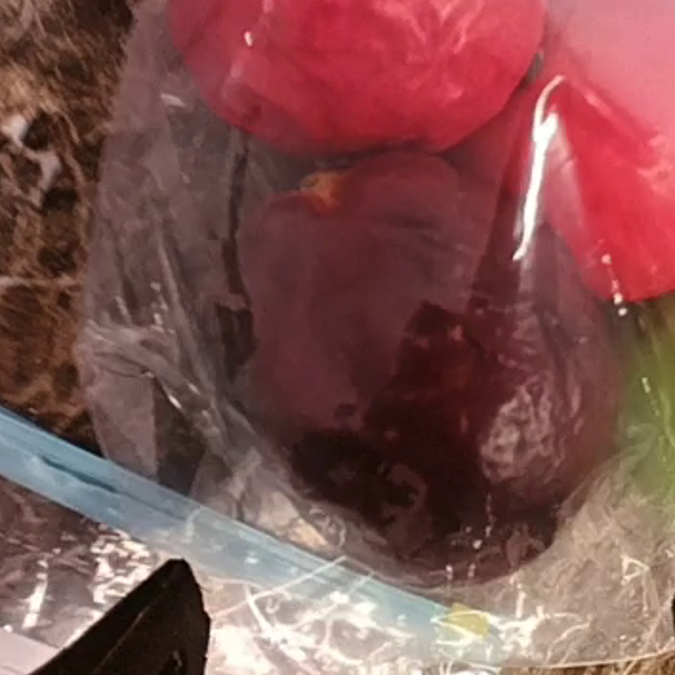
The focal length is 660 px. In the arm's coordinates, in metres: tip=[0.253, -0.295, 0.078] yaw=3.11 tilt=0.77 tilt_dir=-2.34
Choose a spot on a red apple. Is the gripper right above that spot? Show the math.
Red apple: at (641, 138)
Where the gripper would land: (294, 506)
Gap right in the picture ≈ 0.044 m
Gap up in the picture ≈ 0.078 m
Picture right, in the arm's axes = (cos(yaw), sin(yaw)) = (cos(3.11), sin(3.11)) = (-1.000, 0.032)
Picture up, in the arm's axes = (-sin(yaw), cos(yaw)) = (-0.032, -1.000)
Move = gap right * picture right + gap up * picture up = 0.044 * (-1.000, 0.032) + 0.078 * (-0.032, -1.000) = (-0.046, -0.077) m
Target = tip + move = (0.253, -0.295) + (-0.046, -0.077) = (0.207, -0.372) m
Distance to move = sqrt((-0.046)^2 + (-0.077)^2) = 0.090 m
Lined up (within 0.02 m)? 0.090 >= 0.02, so no
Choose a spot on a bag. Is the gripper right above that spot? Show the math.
Bag: at (403, 199)
Where the gripper would land: (294, 506)
Gap right in the picture ≈ 0.002 m
Gap up in the picture ≈ 0.066 m
Picture right, in the arm's axes = (cos(yaw), sin(yaw)) = (cos(3.11), sin(3.11)) = (-1.000, 0.032)
Picture up, in the arm's axes = (-sin(yaw), cos(yaw)) = (-0.032, -1.000)
Move = gap right * picture right + gap up * picture up = 0.002 * (-1.000, 0.032) + 0.066 * (-0.032, -1.000) = (-0.004, -0.066) m
Target = tip + move = (0.253, -0.295) + (-0.004, -0.066) = (0.249, -0.361) m
Distance to move = sqrt((-0.004)^2 + (-0.066)^2) = 0.066 m
Lined up (within 0.02 m)? 0.066 >= 0.02, so no
